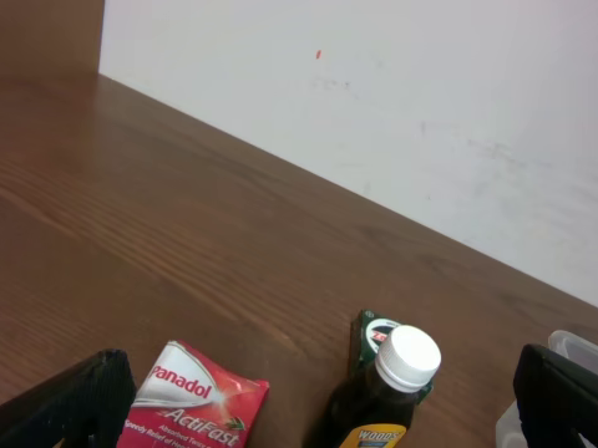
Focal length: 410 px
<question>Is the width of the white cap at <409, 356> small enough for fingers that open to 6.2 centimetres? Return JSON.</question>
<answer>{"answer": true}</answer>
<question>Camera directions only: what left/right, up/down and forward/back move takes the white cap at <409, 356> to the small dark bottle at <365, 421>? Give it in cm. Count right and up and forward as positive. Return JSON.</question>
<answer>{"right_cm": -2.0, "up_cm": -3.9, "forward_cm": 1.3}</answer>
